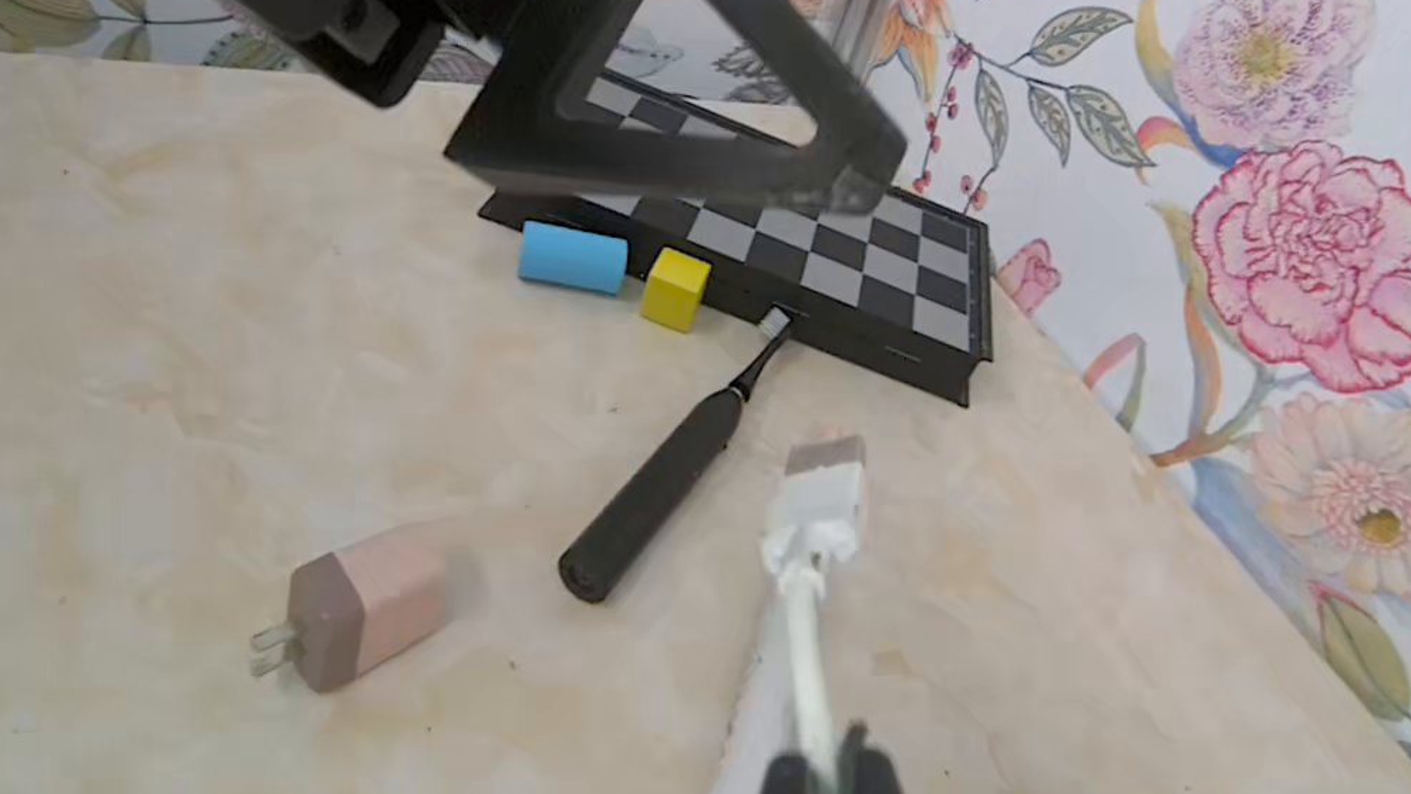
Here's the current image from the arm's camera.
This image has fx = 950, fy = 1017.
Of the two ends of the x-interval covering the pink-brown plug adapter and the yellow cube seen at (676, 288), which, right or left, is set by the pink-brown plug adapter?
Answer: left
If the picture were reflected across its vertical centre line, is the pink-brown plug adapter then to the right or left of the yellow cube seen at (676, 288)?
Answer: right
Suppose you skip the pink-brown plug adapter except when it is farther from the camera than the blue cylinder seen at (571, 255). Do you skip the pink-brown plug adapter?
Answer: yes
